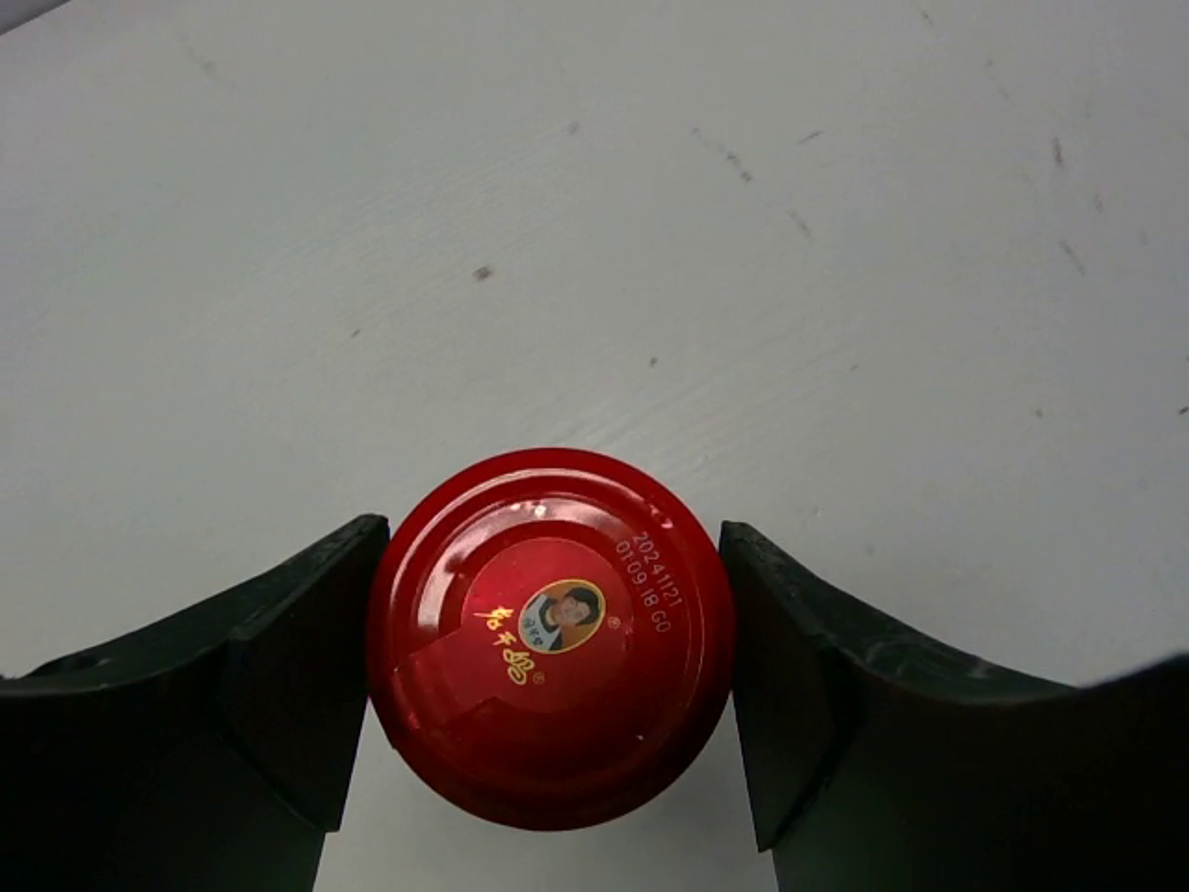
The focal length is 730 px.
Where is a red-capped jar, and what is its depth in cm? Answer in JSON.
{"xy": [550, 621], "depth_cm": 12.0}
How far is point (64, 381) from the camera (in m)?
0.29
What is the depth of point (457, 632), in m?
0.12
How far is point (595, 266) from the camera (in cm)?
28.6
